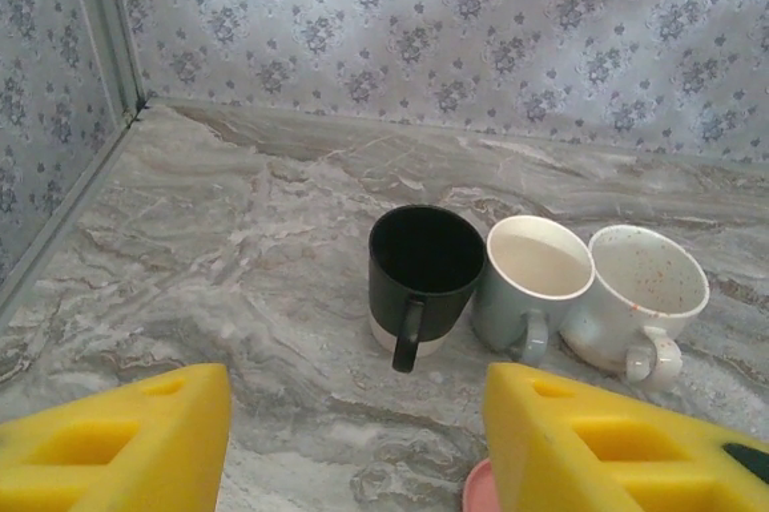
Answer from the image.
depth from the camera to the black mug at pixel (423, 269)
Its depth is about 43.4 cm.

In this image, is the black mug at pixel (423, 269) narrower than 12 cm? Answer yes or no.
yes

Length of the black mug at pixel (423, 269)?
Around 11.9 cm long.

